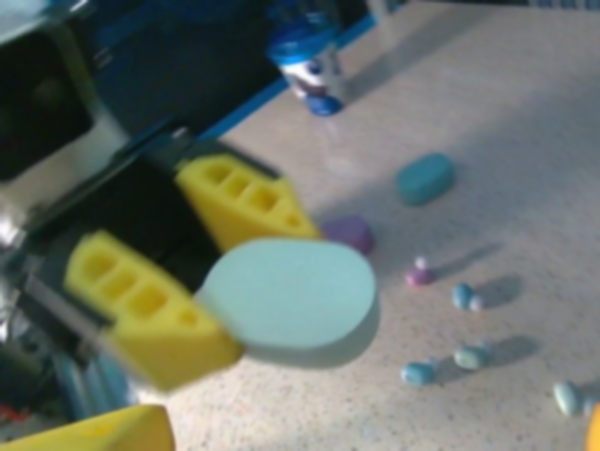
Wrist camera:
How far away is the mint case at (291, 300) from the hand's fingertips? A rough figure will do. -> 0.07m
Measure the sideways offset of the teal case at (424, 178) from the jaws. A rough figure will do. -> 0.05m to the right
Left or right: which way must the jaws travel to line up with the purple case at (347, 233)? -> left
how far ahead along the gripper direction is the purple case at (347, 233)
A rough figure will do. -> 0.33m
